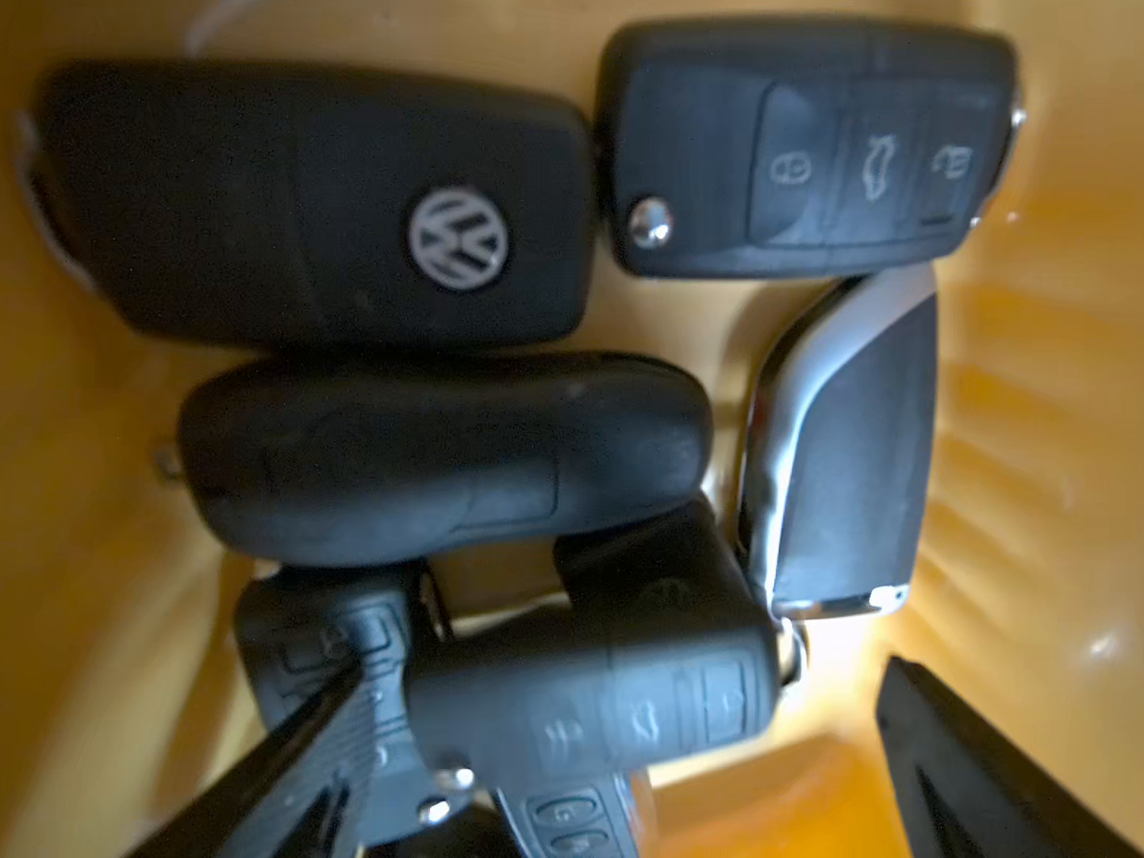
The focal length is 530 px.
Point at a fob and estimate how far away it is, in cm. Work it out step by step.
Location: (804, 141)
Opposite edges: (600, 149), (1010, 143)
Size in pixels = √((1010 - 600)² + (149 - 143)²) = 410 px
True size ≈ 6.1 cm
Depth = focal length · true size / size in pixels = 530 · 6.1 / 410 = 7.9 cm
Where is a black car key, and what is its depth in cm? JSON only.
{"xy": [318, 621], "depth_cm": 8.9}
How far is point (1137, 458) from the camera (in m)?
0.09
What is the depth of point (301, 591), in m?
0.09
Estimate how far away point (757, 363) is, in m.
0.11
